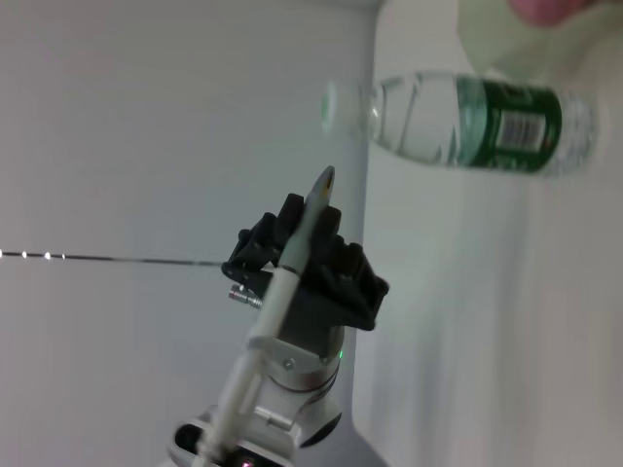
nearest to cam (pixel [91, 17]|the pen at [283, 282]): The pen at [283, 282].
nearer of pixel [405, 447] and pixel [243, 331]: Pixel [405, 447].
depth at pixel [364, 214]: 86.6 cm.
pixel [29, 372] distance from lens: 78.0 cm.
pixel [46, 155] camera distance: 78.1 cm.
pixel [71, 237] observed depth: 79.1 cm.
